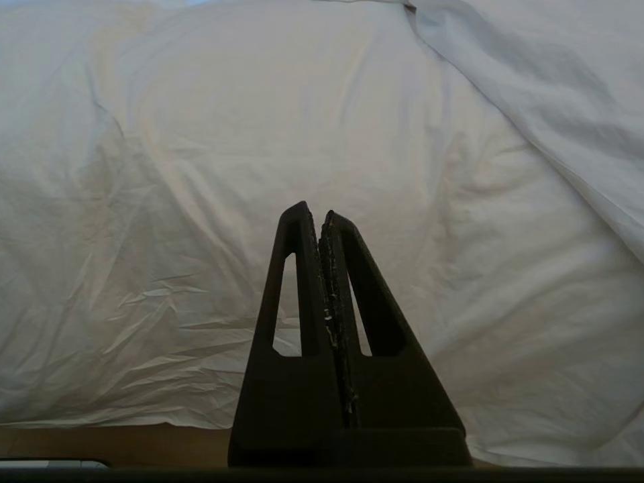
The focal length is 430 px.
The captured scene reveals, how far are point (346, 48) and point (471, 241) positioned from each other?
0.230 metres

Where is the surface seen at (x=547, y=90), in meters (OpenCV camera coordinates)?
(0.183, -0.124, 0.368)

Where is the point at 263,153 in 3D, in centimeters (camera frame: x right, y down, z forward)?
(-5.2, -7.7, 37.8)

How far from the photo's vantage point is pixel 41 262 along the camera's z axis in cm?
40.0

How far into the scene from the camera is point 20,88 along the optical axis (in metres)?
0.401

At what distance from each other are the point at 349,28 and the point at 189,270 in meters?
0.306

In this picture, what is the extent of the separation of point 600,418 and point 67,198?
21.47 inches

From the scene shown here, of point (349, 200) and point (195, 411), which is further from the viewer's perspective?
point (195, 411)

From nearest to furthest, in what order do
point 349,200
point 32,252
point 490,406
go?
1. point 349,200
2. point 32,252
3. point 490,406

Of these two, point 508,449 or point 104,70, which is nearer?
point 104,70

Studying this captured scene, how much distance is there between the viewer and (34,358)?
1.429 ft

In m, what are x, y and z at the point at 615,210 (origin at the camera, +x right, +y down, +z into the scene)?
(0.220, -0.023, 0.342)

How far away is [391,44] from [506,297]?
27.0 centimetres

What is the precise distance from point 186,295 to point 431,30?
0.362 meters

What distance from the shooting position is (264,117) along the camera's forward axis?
39.2 centimetres

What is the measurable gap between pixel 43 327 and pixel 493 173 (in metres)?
0.456

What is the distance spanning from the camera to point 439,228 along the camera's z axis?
0.377 m

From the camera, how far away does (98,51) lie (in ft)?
1.404

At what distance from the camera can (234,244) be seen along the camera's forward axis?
37.4 cm

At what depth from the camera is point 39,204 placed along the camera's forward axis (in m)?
0.385

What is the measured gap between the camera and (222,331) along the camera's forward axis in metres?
0.429

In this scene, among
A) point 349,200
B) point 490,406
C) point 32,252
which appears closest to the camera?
point 349,200
